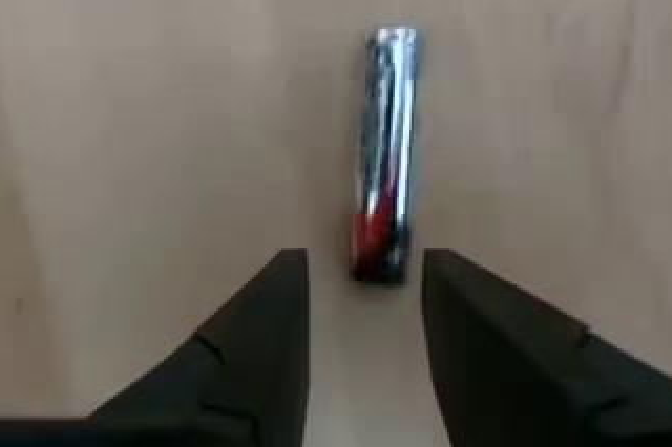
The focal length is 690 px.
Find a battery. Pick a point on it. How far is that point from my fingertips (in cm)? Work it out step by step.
Where the fingertips would meet: pixel (369, 278), depth ≈ 10.9 cm
Battery: pixel (385, 166), depth ≈ 11.3 cm
Ahead = object depth − fingertip depth = 11.3 − 10.9 = 0.4 cm
Right of the fingertips ≈ 0.3 cm
Down from the fingertips ≈ -1.8 cm
Total distance = √(ahead² + right² + down²) = √(0.4² + 0.3² + (-1.8)²) = 1.9 cm
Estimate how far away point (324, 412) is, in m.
0.114
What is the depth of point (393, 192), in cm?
11.3
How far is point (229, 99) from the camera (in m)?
0.111
